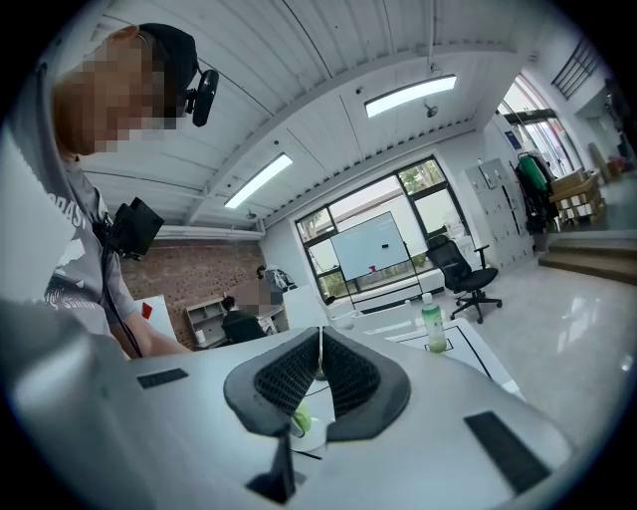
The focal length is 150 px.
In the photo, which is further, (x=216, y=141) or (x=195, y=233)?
(x=195, y=233)

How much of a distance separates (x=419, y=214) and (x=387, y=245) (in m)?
1.102

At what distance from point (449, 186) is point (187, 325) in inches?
210.09

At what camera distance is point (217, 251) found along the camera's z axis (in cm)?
279.3

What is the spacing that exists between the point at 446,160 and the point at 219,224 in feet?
16.087

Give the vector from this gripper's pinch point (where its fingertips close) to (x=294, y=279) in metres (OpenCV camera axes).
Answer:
(-0.611, 0.541, 3.564)

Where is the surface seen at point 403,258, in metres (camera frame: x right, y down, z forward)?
(1.410, 0.049, 2.306)

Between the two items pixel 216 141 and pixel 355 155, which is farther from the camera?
pixel 355 155

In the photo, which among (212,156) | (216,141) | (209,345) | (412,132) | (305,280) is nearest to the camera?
(216,141)

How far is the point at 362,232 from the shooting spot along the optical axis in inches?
100.21

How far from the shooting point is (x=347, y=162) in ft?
8.453

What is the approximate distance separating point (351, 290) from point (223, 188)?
3.223m

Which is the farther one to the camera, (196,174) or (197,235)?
(197,235)

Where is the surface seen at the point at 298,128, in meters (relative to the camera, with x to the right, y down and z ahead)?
(-0.258, -1.564, 1.522)

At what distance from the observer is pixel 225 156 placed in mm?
1500

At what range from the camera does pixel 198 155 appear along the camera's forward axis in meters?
1.280

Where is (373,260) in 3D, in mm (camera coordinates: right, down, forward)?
(949, 86, 2510)

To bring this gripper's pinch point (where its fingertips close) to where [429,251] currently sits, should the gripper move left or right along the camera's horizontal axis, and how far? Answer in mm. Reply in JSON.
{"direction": "right", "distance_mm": 1581}

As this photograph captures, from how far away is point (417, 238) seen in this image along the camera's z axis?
8.891 ft

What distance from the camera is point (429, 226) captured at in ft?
8.463

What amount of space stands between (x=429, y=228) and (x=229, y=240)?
4.318m

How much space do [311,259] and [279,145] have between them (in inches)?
101.20

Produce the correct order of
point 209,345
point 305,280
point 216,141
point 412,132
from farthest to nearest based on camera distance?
point 305,280 > point 412,132 > point 209,345 > point 216,141

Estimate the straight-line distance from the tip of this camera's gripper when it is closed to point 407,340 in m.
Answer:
0.670

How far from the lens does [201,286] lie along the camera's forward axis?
2260 millimetres

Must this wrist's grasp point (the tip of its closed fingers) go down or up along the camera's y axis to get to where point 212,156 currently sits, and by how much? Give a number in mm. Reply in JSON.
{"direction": "up", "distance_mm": 1253}

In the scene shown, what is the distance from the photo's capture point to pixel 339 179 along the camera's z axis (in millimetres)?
2877
